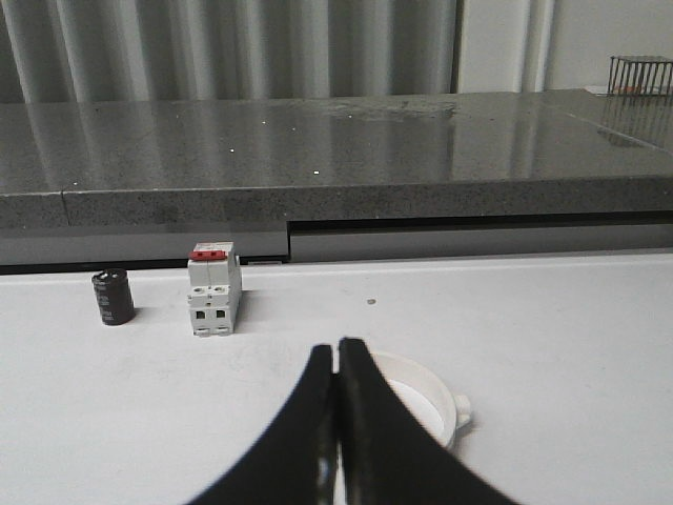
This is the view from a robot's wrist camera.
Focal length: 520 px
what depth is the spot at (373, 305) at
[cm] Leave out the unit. 50.8
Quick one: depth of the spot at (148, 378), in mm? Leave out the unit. 416
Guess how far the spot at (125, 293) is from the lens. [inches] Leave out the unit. 19.0
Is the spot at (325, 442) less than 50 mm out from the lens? No.
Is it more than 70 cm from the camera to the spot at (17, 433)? No.
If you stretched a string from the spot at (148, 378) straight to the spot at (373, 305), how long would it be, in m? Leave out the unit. 0.213
